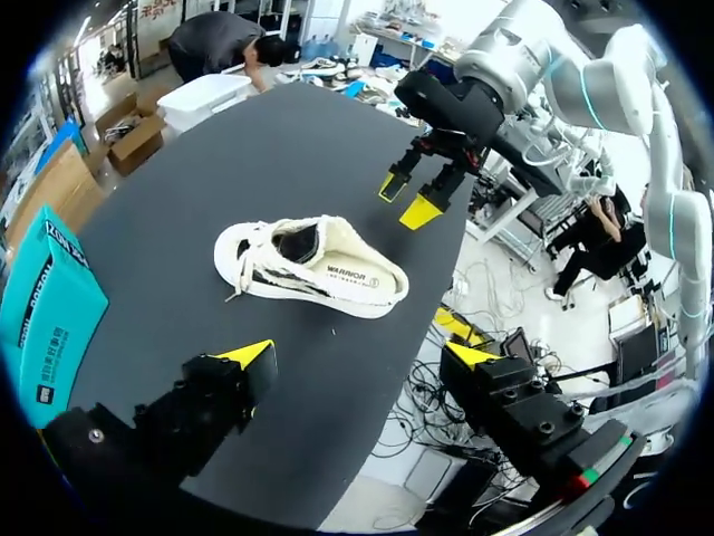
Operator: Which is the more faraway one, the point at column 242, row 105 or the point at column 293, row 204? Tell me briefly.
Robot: The point at column 242, row 105, by depth.
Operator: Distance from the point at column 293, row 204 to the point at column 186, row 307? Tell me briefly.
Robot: Looks like 23.8cm.
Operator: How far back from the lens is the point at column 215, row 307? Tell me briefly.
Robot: About 27.2cm.
